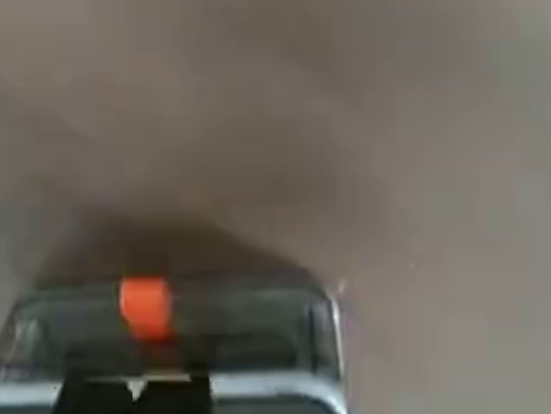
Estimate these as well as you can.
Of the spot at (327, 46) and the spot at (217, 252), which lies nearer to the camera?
spot at (327, 46)

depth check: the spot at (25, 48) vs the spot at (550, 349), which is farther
spot at (550, 349)

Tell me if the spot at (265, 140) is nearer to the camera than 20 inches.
yes

